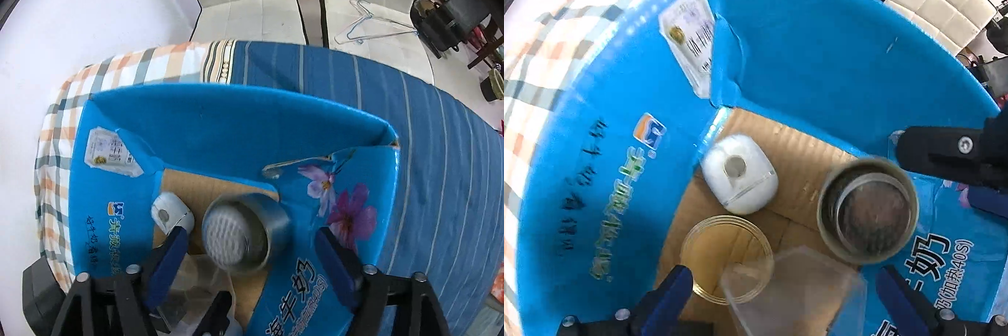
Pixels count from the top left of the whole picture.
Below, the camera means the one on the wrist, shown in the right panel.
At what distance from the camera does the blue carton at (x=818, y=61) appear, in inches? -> roughly 5.1 inches
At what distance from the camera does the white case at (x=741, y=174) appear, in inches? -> roughly 5.8 inches
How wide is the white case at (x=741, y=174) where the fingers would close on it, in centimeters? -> roughly 4.4 centimeters
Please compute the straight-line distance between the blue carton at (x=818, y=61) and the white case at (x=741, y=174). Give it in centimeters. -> roughly 9.4 centimeters
